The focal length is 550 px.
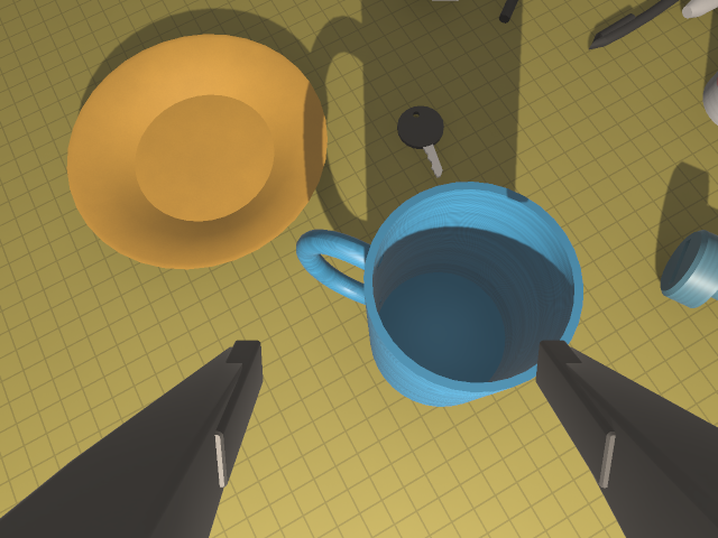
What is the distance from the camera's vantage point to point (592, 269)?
30.0 cm

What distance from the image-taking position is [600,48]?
339mm

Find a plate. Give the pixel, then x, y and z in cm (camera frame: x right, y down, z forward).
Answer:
[196,151], at (-9.6, -7.0, 32.5)

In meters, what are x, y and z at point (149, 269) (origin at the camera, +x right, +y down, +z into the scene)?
(-0.118, 0.000, 0.310)

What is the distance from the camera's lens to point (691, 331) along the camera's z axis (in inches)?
11.35

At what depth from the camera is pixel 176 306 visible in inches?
11.93

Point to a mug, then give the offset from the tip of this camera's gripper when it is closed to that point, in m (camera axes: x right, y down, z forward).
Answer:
(457, 289), offset (0.042, -0.013, 0.152)

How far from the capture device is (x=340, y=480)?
0.27 metres

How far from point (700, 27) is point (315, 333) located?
11.96 inches

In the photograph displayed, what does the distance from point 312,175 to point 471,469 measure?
0.17 metres

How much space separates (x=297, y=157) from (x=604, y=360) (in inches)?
7.84

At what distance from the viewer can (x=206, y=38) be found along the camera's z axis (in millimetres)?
331

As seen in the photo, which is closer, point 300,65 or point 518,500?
point 518,500

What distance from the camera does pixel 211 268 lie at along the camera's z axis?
1.012 ft

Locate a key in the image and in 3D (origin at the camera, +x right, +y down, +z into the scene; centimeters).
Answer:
[422, 132], at (3.8, -8.1, 32.4)

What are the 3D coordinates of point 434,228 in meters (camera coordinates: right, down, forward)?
(0.032, -0.017, 0.230)

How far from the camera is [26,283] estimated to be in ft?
1.02

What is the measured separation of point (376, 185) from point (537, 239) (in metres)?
0.13

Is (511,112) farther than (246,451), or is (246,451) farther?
(511,112)

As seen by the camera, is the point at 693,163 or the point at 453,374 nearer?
the point at 453,374
